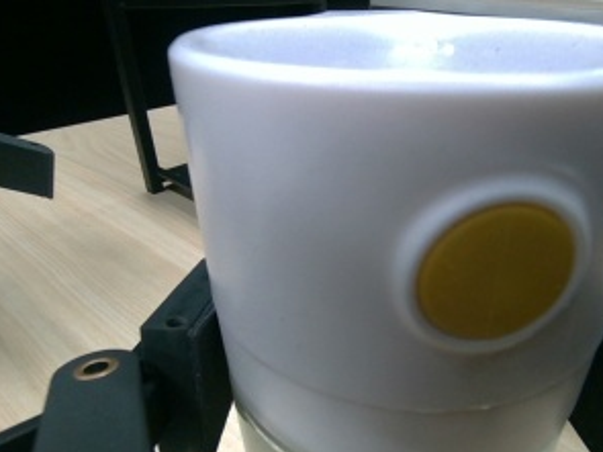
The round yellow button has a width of 1.6 cm.
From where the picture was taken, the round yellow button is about 4.3 cm away.
